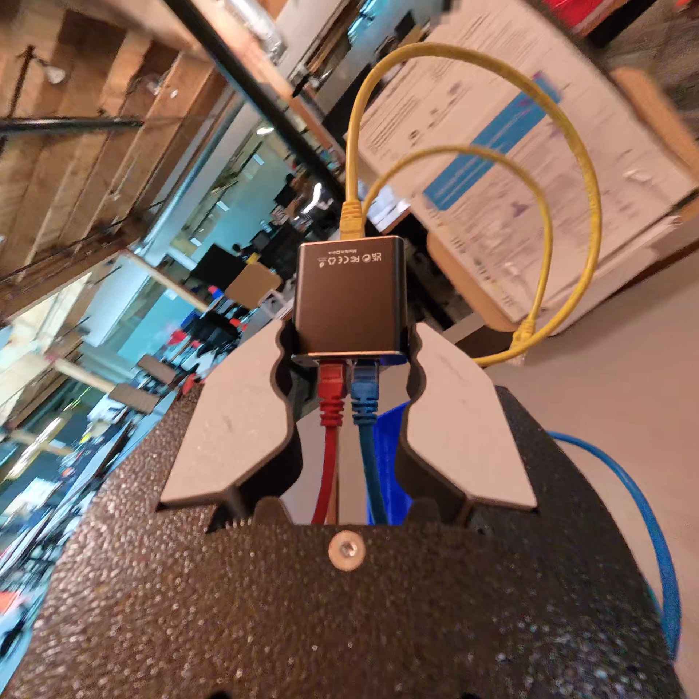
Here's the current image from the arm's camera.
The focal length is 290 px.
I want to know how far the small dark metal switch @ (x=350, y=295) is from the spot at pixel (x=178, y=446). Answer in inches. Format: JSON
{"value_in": 3.4}
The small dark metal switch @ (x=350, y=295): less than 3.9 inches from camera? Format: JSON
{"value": false}
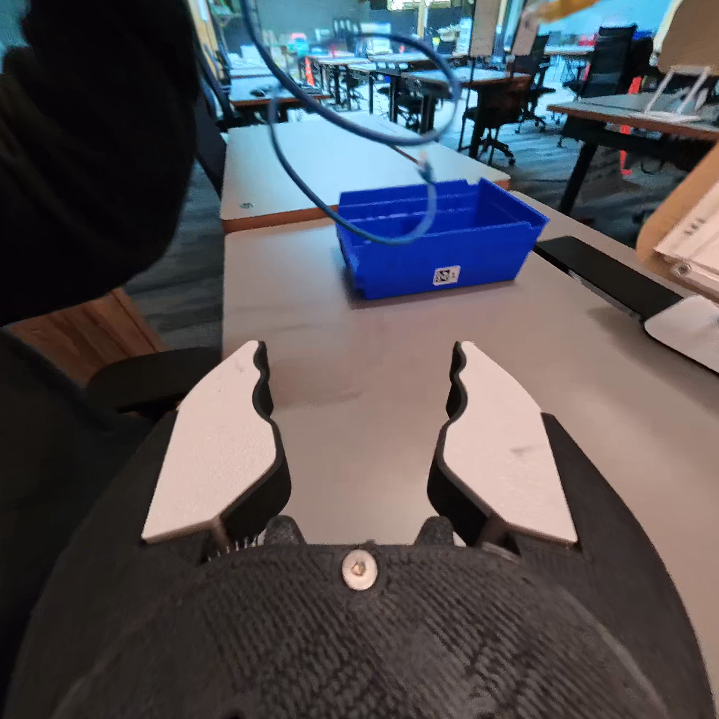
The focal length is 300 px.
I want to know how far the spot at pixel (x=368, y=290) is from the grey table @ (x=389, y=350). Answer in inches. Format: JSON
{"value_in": 4.6}
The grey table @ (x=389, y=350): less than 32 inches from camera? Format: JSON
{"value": true}
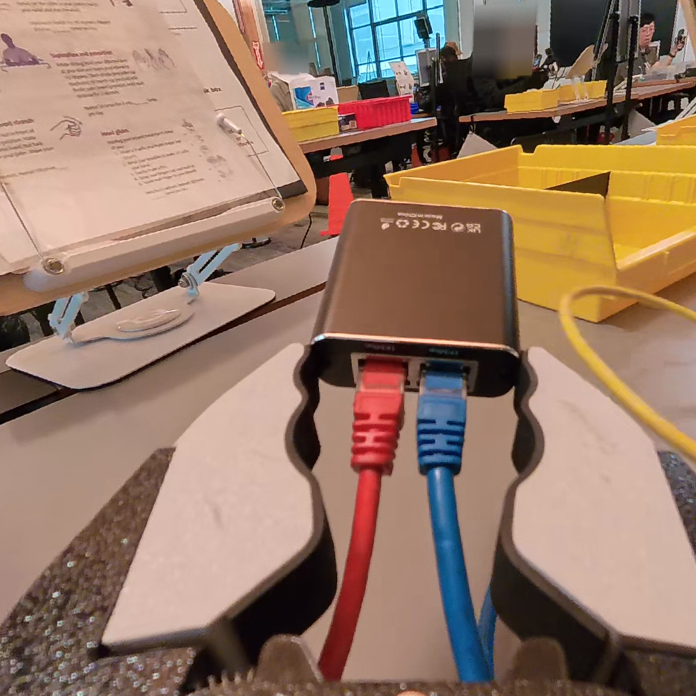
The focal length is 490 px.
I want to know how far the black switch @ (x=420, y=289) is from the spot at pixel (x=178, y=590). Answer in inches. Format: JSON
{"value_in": 3.5}
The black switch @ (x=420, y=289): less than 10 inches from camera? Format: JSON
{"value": true}
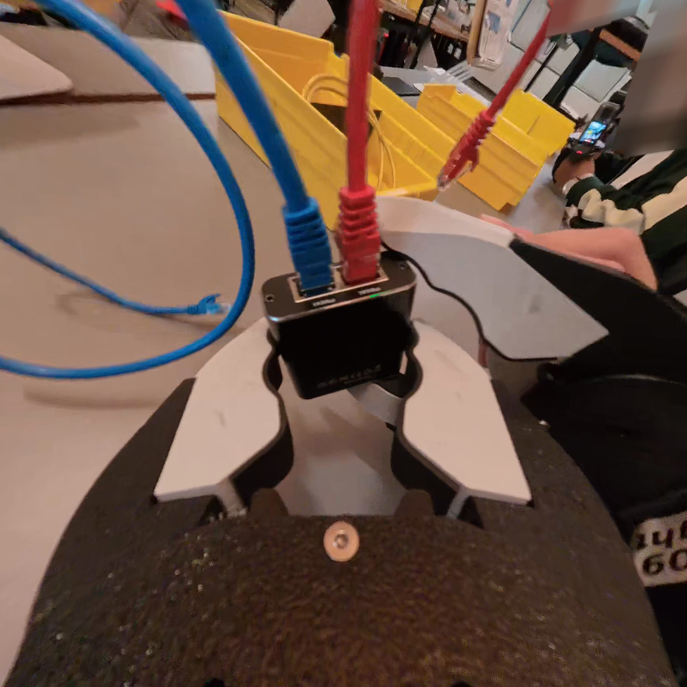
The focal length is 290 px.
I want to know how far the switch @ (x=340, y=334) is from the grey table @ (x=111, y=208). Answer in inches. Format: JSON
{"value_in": 11.6}
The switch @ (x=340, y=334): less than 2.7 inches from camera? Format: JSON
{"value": false}
